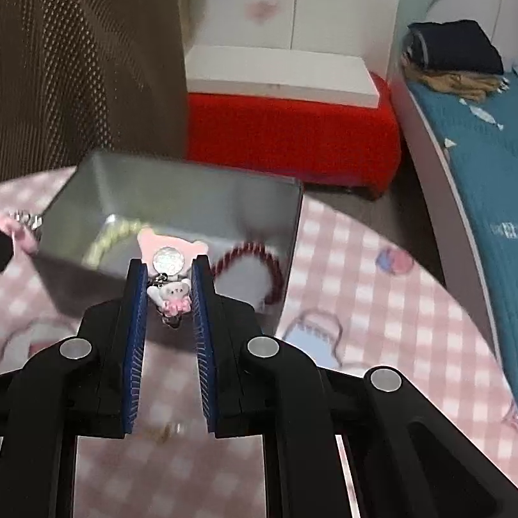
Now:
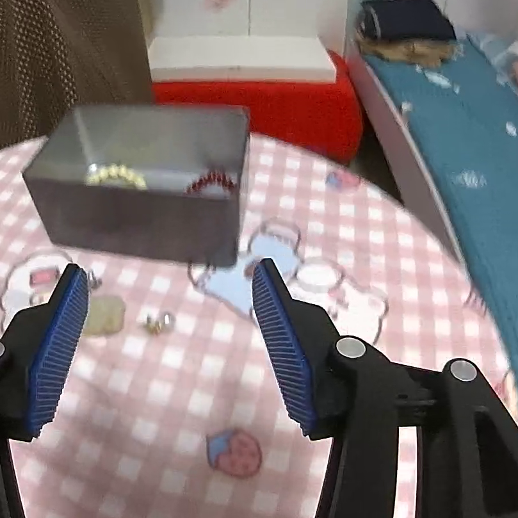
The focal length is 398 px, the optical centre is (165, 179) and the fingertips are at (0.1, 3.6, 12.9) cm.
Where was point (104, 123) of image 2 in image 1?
[127, 168]
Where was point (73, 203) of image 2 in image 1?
[75, 277]
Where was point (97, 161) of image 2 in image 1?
[116, 212]
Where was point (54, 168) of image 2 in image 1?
[67, 211]
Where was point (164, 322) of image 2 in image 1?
[176, 430]
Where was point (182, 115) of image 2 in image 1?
[223, 174]
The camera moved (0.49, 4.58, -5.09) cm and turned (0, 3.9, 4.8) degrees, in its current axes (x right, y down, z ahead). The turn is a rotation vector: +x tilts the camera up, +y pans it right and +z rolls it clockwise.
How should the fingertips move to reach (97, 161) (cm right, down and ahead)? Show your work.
Same point in image 1: (116, 212)
Lens distortion: small
Without the rotation = (116, 212) rotated by (0, -3.9, -4.8) degrees = (91, 218)
Shift in y = 218 − 161 = 57 px
Pixels from centre = 218 − 179 = 39 px
Depth = (focal length × move down − pixels from centre × move ahead) ÷ shift = (398 × 4.58 − 39 × (-5.09)) ÷ 57 = (1822.84 − (-198.51)) ÷ 57 = 2021.35 ÷ 57 = 35.5 cm
Right of the camera = (x − centre x) × depth ÷ focal length = (97 − 165) × 35.5 ÷ 398 = -6.1 cm
Down from the camera = (y − centre y) × depth ÷ focal length = (161 − 179) × 35.5 ÷ 398 = -1.6 cm
From the fingertips = (right, down, depth) − fingertips = (-6.1, -1.6, 35.5) − (0.1, 3.6, 12.9) = (-6.2, -5.2, 22.6) cm
Would the fingertips close on that exact spot? no
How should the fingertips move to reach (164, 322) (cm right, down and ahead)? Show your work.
Same point in image 1: (176, 430)
Lens distortion: too large to triangulate
Depth by eye ≈ 23.9 cm
Right of the camera ≈ -0.1 cm
Down from the camera ≈ 9.1 cm
From the fingertips = (right, down, depth) − fingertips = (-0.1, 9.1, 23.9) − (0.1, 3.6, 12.9) = (-0.2, 5.5, 11.0) cm
Would the fingertips close on that exact spot? no
